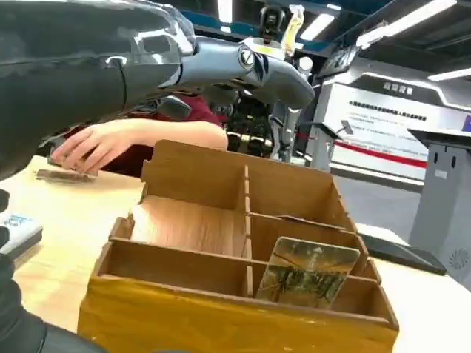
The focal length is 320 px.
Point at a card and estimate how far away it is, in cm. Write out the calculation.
Position in the image: (311, 266)
Edge pixels: (267, 267), (344, 280)
Apparent size = √((344 - 267)² + (280 - 267)²) = 78 px
Actual size ≈ 4.2 cm
Depth = focal length · actual size / apparent size = 320 · 4.2 / 78 = 17.2 cm
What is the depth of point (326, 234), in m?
0.236
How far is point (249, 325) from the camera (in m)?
0.163
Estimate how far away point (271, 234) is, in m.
0.234
